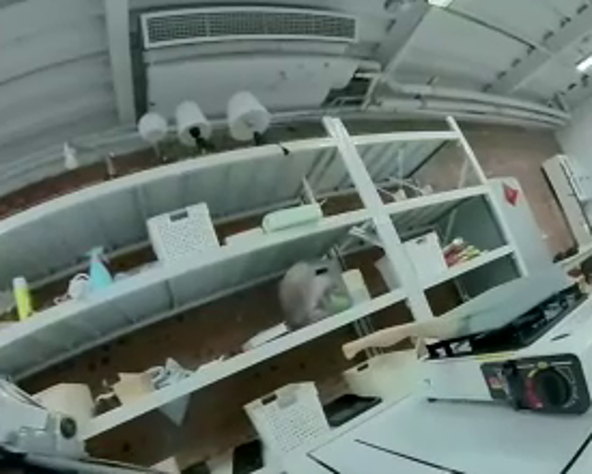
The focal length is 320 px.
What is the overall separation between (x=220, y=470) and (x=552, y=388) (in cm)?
139.8

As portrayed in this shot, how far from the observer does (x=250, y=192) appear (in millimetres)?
1880

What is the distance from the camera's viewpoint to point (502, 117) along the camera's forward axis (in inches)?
138.73

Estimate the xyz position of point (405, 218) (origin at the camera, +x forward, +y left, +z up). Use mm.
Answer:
(1908, -642, 126)

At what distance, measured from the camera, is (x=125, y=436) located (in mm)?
1361

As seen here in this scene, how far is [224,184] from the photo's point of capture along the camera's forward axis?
5.498 ft

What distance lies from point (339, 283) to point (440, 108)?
2315mm

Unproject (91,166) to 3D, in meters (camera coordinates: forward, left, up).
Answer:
(2.061, 1.329, 0.518)

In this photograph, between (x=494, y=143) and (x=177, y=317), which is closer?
(x=177, y=317)

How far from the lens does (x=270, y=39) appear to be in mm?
1947

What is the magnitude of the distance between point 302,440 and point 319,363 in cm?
78.4

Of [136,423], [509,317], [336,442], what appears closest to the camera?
[509,317]

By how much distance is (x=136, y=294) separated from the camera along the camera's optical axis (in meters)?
1.219

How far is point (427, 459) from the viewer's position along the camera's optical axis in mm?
309

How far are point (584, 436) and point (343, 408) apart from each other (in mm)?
1207

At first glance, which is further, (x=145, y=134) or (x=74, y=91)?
(x=74, y=91)

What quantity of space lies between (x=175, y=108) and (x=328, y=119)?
985 mm

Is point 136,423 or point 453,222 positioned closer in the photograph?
point 136,423

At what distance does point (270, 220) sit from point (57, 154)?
1509 millimetres

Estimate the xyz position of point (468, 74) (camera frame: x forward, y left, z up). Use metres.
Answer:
(3.293, -1.774, 1.849)

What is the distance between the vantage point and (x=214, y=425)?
1.511 m

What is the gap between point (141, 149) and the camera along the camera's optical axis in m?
2.178

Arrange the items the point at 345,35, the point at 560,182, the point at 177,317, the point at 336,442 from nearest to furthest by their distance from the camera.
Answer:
the point at 336,442 < the point at 177,317 < the point at 345,35 < the point at 560,182
